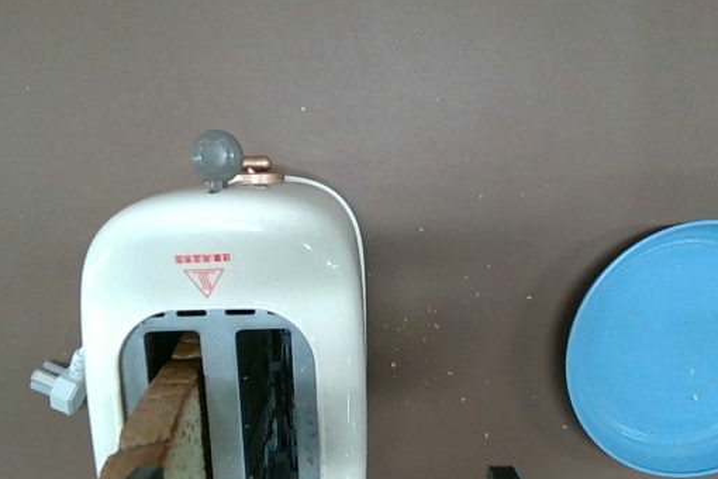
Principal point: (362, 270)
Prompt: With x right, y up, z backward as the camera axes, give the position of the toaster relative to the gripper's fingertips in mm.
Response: (-40, 66, -72)

